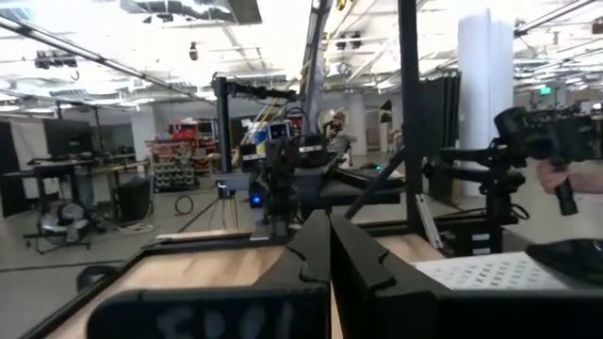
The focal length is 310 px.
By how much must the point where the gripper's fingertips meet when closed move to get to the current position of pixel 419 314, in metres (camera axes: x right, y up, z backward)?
(0.006, -0.001, 0.067)

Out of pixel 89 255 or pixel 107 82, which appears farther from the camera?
pixel 107 82

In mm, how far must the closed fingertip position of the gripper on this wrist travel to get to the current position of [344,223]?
14

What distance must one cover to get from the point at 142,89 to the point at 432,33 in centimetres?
446.3

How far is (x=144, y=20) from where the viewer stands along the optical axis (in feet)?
12.624

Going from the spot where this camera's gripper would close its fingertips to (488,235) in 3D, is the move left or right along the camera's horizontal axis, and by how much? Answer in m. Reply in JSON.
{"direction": "right", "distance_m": 0.489}

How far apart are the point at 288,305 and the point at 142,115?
5.699 meters

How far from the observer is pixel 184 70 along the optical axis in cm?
485.8

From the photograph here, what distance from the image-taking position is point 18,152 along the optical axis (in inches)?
153.81

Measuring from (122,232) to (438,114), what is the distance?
4.161 metres

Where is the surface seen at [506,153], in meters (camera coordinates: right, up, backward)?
(0.522, 0.048, -0.782)

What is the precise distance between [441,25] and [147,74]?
436.6 cm

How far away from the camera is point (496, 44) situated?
2906 mm

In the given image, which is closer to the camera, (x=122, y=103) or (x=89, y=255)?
(x=89, y=255)

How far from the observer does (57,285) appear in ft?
8.897

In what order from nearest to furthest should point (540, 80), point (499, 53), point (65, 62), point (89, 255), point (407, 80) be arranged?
point (407, 80) → point (499, 53) → point (89, 255) → point (540, 80) → point (65, 62)

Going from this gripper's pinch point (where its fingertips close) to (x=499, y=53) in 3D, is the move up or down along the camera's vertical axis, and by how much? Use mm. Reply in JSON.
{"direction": "up", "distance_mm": 1174}

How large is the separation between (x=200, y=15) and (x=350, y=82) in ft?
7.230

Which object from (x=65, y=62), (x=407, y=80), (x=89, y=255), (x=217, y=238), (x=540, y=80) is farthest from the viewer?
(x=65, y=62)

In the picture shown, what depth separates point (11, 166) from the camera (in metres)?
3.845

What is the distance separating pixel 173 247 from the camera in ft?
2.629

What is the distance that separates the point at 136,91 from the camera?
493.4 centimetres

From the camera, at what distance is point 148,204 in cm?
454.7

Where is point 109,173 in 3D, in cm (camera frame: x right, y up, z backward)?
(-278.1, -2.0, -433.1)

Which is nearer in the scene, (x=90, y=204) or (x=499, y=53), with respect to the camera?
(x=499, y=53)

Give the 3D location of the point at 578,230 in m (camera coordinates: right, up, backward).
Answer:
(2.030, -0.429, -2.237)

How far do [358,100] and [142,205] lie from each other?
3487 mm
